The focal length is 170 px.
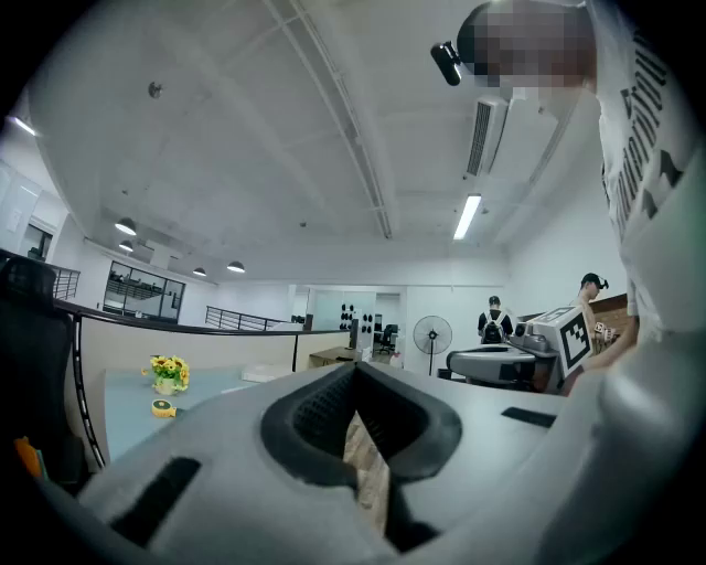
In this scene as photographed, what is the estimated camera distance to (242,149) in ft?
6.65

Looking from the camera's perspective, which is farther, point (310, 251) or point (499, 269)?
point (310, 251)

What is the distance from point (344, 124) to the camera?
161.9cm

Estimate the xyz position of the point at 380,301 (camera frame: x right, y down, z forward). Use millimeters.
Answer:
(1153, 919, 6529)

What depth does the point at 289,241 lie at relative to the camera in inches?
198.38

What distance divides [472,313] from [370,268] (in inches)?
102.45

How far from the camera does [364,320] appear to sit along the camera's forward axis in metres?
5.77

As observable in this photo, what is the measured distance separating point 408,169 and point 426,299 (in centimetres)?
265.4

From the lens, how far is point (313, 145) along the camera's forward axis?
81.90 inches

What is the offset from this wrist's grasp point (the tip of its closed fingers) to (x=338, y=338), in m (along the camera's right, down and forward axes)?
(-0.237, 0.989, 2.697)

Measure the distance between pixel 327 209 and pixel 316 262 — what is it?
1.62 metres

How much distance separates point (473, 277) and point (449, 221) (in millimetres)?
1382

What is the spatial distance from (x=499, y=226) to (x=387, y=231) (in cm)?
251.5

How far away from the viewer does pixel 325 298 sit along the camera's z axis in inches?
250.82

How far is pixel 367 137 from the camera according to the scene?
1726mm

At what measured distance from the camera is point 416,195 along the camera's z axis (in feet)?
8.93

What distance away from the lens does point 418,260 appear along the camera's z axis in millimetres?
3747

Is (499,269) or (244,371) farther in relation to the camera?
(499,269)

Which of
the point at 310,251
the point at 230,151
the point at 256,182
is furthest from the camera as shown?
the point at 310,251

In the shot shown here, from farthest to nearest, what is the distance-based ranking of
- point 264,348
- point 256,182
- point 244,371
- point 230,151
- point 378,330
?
1. point 378,330
2. point 256,182
3. point 230,151
4. point 264,348
5. point 244,371

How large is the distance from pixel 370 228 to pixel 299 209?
1802 millimetres

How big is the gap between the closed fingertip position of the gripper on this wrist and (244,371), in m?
1.14

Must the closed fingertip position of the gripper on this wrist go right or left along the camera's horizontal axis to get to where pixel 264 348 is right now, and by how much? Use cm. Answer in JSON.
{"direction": "left", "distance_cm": 78.9}

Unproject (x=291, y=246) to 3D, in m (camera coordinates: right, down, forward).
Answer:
(-1.848, -1.006, 4.955)

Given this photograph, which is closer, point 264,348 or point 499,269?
point 264,348

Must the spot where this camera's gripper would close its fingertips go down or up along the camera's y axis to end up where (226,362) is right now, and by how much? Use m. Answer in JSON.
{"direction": "down", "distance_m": 0.559}

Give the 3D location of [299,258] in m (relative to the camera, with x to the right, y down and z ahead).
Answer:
(-1.532, -0.598, 4.781)
